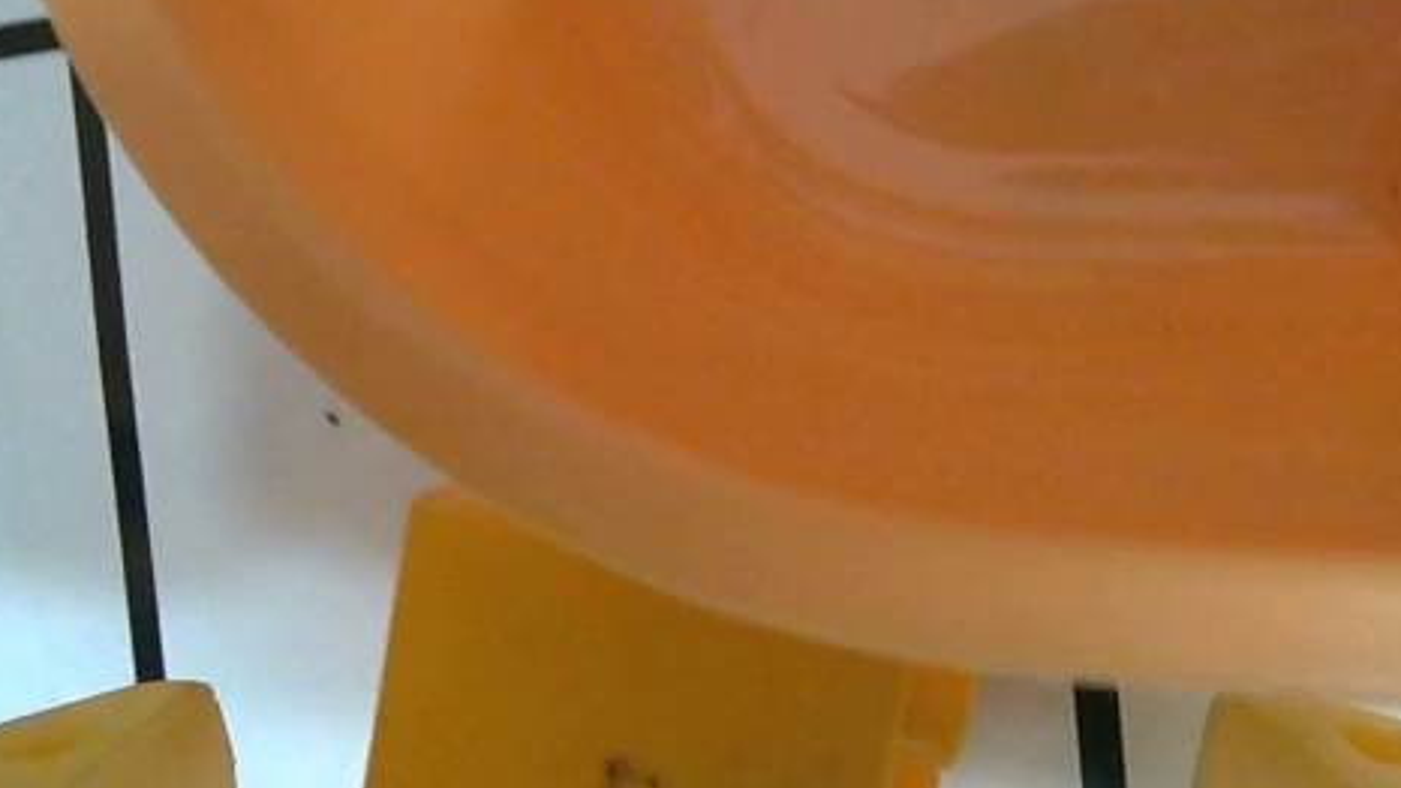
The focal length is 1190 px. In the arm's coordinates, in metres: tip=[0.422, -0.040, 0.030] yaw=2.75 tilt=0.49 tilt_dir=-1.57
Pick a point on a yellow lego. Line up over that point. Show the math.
Yellow lego: at (635, 786)
Spot straight below the gripper: (712, 746)
Error right in the picture ≈ -0.004 m
Error up in the picture ≈ 0.001 m
Picture right, in the arm's axes = (cos(yaw), sin(yaw)) = (cos(2.75), sin(2.75)) = (-0.924, 0.382)
Picture up, in the arm's axes = (-sin(yaw), cos(yaw)) = (-0.382, -0.924)
Move = error right * picture right + error up * picture up = -0.004 * (-0.924, 0.382) + 0.001 * (-0.382, -0.924) = (0.003, -0.002) m
Goal = tip + move = (0.422, -0.040) + (0.003, -0.002) = (0.425, -0.042) m
Distance to move = sqrt(0.003^2 + (-0.002)^2) = 0.004 m
Lined up before the move (within 0.02 m)? 0.004 < 0.02, so yes
